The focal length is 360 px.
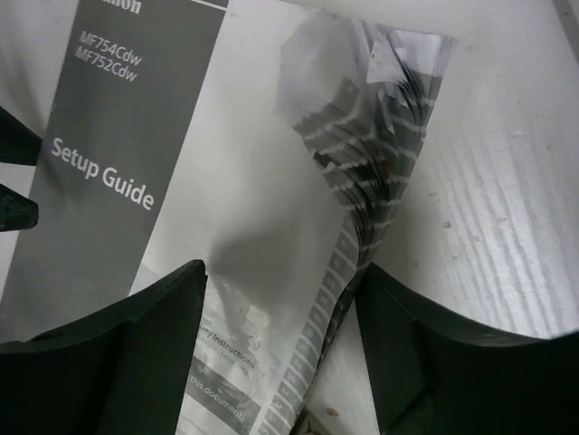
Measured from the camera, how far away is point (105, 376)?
70mm

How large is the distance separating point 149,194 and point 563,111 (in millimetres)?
179

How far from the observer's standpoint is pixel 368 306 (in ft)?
0.391

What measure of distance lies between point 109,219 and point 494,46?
0.193 metres

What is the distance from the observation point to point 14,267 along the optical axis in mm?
217

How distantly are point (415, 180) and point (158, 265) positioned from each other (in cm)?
13.1

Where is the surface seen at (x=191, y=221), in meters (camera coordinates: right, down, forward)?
(-0.049, 0.001, 0.175)

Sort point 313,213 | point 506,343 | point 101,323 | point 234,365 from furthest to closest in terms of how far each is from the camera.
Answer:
point 234,365 > point 313,213 > point 101,323 > point 506,343

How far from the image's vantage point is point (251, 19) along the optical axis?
15.5cm

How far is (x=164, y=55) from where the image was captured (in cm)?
17.0

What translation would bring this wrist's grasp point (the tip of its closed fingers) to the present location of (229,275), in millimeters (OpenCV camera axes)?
(-25, 7, 22)

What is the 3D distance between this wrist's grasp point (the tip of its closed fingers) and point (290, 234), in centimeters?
1.8

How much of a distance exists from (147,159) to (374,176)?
0.376ft

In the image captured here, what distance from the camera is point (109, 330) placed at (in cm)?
7.7

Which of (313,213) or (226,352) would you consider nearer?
(313,213)

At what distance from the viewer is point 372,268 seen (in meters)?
0.128

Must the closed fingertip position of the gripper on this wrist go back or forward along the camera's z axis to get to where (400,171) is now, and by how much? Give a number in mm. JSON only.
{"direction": "back", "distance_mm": 18}

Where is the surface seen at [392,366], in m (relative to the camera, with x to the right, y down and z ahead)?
(0.026, 0.038, 0.092)

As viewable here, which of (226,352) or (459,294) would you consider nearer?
(459,294)

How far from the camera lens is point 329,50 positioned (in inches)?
5.44

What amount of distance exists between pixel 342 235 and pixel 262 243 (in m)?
0.037

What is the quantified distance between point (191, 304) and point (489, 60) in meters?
0.140

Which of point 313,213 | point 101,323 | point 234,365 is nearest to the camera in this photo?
point 101,323

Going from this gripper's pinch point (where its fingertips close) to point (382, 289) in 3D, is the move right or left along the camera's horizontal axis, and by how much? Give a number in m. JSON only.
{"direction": "right", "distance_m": 0.032}

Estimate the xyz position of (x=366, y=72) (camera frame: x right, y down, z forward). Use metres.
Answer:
(0.028, -0.054, 0.131)

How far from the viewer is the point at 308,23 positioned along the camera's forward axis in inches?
5.83

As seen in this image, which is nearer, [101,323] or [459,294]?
[101,323]
